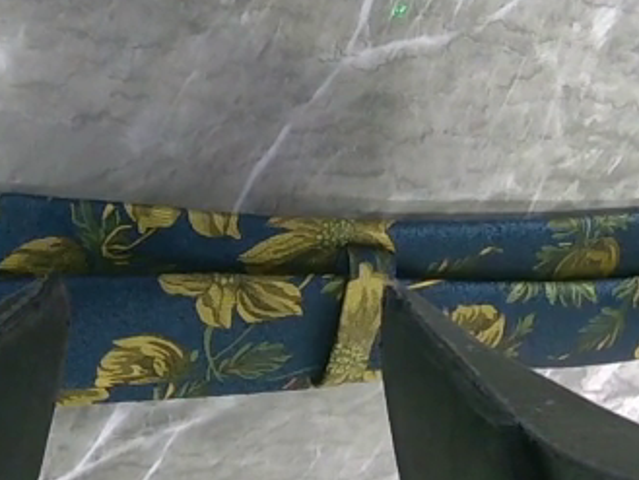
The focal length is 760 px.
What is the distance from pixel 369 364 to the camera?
8.33 inches

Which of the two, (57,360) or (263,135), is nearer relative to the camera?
(57,360)

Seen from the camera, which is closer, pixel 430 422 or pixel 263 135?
pixel 430 422

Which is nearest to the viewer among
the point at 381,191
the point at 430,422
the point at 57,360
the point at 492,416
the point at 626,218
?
the point at 492,416

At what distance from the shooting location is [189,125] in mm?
179

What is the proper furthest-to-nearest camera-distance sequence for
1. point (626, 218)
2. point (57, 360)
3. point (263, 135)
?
1. point (626, 218)
2. point (263, 135)
3. point (57, 360)

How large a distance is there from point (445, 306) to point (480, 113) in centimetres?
5.3

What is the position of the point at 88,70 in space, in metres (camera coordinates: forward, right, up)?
(0.164, -0.051, 0.038)

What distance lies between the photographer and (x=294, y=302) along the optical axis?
19.4cm

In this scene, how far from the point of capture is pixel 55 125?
0.166 m

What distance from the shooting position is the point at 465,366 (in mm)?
104

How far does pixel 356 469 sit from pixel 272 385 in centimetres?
6.3

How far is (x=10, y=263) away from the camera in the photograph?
17.0 centimetres

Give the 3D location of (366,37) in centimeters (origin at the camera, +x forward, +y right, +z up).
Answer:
(18.7, 1.1, 5.0)

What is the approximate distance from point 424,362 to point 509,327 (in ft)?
0.371

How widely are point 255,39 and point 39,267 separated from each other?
0.073m

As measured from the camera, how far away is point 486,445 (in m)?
0.088

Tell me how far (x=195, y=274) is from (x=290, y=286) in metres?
0.024

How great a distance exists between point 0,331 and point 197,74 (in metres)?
0.085

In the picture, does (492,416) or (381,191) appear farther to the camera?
(381,191)

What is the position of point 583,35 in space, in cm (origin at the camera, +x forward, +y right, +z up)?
(21.3, 7.2, 5.6)

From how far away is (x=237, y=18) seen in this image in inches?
6.78

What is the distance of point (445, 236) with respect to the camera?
0.212m
